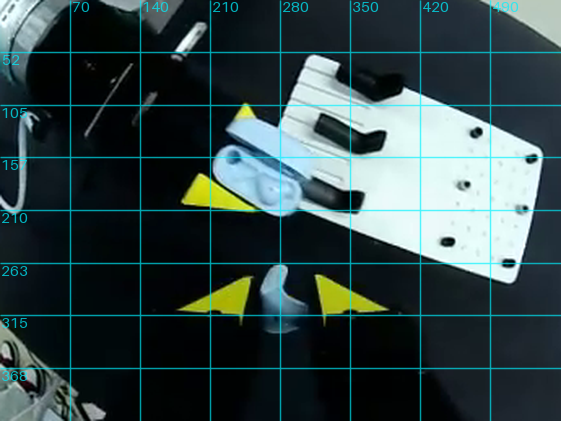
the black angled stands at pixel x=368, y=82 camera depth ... 12.1 inches
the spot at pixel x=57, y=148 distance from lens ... 14.0 inches
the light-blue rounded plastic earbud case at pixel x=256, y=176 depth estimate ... 6.9 inches
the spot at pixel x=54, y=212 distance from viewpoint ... 13.7 inches
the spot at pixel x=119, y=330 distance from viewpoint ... 13.1 inches
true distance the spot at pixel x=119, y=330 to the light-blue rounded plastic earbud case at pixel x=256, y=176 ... 10.8 inches
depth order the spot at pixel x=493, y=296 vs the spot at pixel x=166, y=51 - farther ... The spot at pixel x=166, y=51
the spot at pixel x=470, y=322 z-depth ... 12.2 inches
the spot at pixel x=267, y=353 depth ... 12.7 inches
